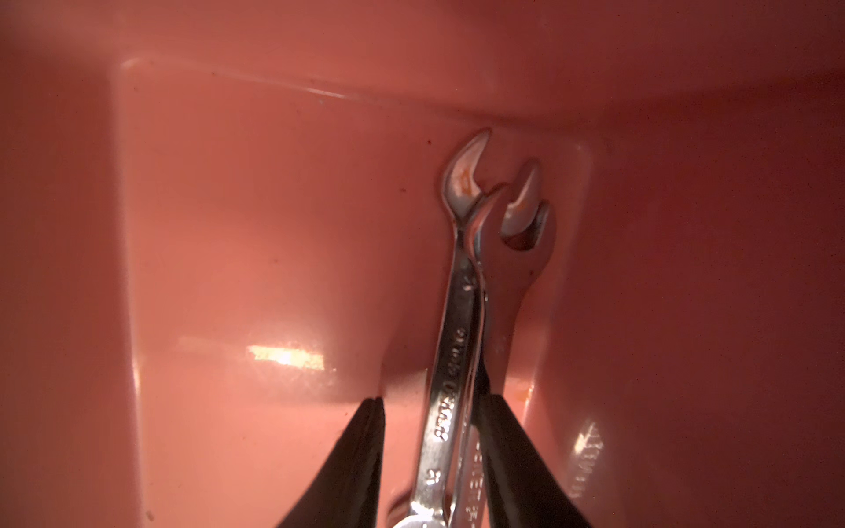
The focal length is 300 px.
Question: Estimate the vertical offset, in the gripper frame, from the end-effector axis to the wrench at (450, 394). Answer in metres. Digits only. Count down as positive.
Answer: -0.007

